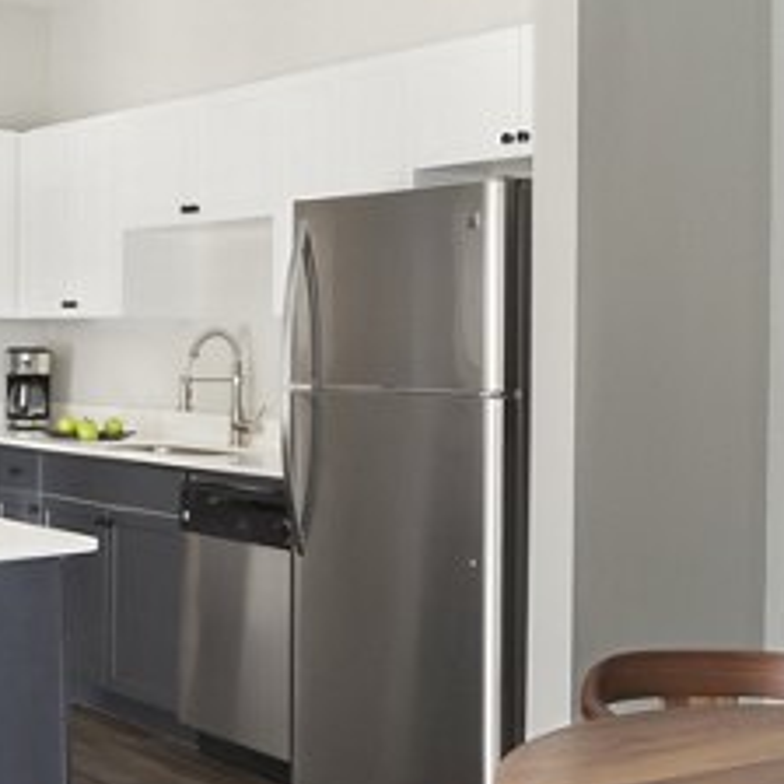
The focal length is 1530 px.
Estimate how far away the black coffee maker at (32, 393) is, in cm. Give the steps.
Opposite edges: (29, 345), (29, 429)
Real size ~ 35.7 cm
Size in pixels = 429 - 345 = 84 px
Distance = focal length * real size / size in pixels = 1530 * 35.7 / 84 = 650.3 cm
